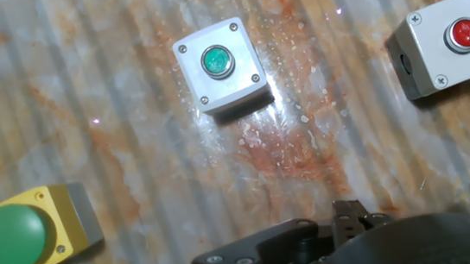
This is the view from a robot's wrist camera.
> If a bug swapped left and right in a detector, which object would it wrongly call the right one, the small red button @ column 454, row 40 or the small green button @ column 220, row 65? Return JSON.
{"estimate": "the small green button"}
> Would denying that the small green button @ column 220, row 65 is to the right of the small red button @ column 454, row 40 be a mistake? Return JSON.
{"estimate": "no"}
